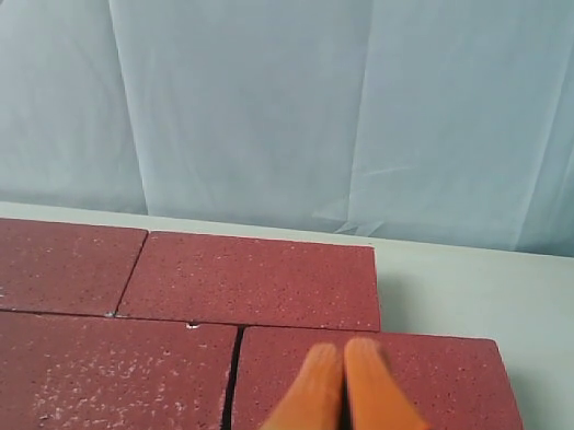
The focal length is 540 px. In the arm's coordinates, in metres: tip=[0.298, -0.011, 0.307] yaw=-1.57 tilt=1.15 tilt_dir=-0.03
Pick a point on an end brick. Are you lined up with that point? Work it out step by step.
End brick: pixel (437, 379)
Going straight down, the gripper lands: below the image
Error right in the image ~ 0.105 m
Error up in the image ~ 0.184 m
Image right, in the arm's axes = (cos(yaw), sin(yaw)) = (cos(-1.57), sin(-1.57)) = (0.001, -1.000)
Image up, in the arm's axes = (-sin(yaw), cos(yaw)) = (1.000, 0.001)
Move = error right * image right + error up * image up = 0.105 * (0.001, -1.000) + 0.184 * (1.000, 0.001) = (0.184, -0.105) m
Goal = tip + move = (0.298, -0.011) + (0.184, -0.105) = (0.482, -0.116) m
Length of the move = sqrt(0.184**2 + (-0.105)**2) = 0.212 m
Lined up (within 0.02 m)? 0.212 >= 0.02, so no
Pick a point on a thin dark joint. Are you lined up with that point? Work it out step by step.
Thin dark joint: pixel (231, 385)
Going straight down, the gripper lands: below the image
Error right in the image ~ -0.068 m
Error up in the image ~ 0.169 m
Image right, in the arm's axes = (cos(yaw), sin(yaw)) = (cos(-1.57), sin(-1.57)) = (0.001, -1.000)
Image up, in the arm's axes = (-sin(yaw), cos(yaw)) = (1.000, 0.001)
Move = error right * image right + error up * image up = -0.068 * (0.001, -1.000) + 0.169 * (1.000, 0.001) = (0.169, 0.068) m
Goal = tip + move = (0.298, -0.011) + (0.169, 0.068) = (0.467, 0.057) m
Length of the move = sqrt(0.169**2 + 0.068**2) = 0.182 m
Lined up (within 0.02 m)? 0.182 >= 0.02, so no
